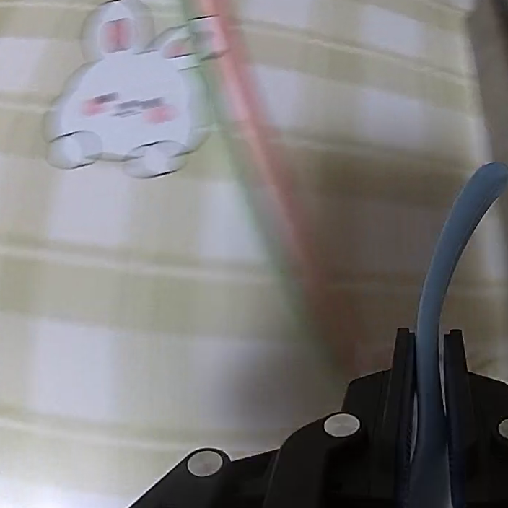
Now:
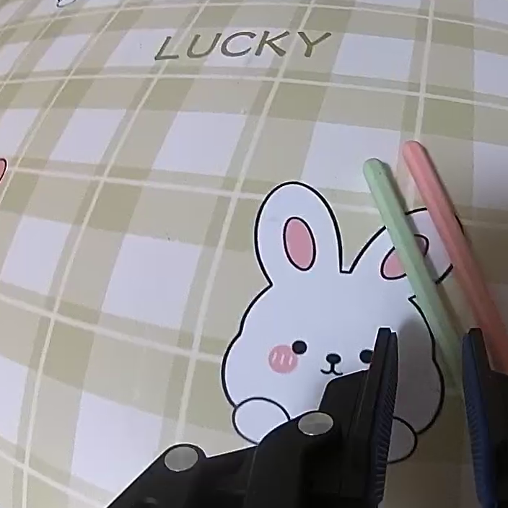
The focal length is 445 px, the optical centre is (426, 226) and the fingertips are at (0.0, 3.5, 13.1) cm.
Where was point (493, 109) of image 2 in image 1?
out of view
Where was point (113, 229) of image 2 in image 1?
out of view
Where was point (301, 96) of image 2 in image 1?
out of view
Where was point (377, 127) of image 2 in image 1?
out of view
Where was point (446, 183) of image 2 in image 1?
[231, 3]
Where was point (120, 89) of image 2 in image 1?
out of view
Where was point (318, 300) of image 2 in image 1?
[125, 69]
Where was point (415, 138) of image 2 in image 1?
out of view
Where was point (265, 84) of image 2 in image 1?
out of view
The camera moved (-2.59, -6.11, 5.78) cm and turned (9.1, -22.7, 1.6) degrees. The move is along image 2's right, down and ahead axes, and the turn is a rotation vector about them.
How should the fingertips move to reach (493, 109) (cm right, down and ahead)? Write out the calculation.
In image 1: out of view, so can't triangulate
Depth by eye ~ 19.2 cm
Right of the camera ~ 3.0 cm
Down from the camera ~ -5.2 cm
Offset = (right, down, depth) - fingertips = (3.0, -5.2, 19.2) - (0.0, 3.5, 13.1) = (3.0, -8.7, 6.1) cm
Would closing now pinch that exact spot? no
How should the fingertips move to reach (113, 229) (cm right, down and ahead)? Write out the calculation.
In image 1: out of view, so can't triangulate
Depth by eye ~ 14.1 cm
Right of the camera ~ -12.1 cm
Down from the camera ~ 0.1 cm
Offset = (right, down, depth) - fingertips = (-12.1, 0.1, 14.1) - (0.0, 3.5, 13.1) = (-12.1, -3.4, 1.0) cm
Would closing now pinch that exact spot? no
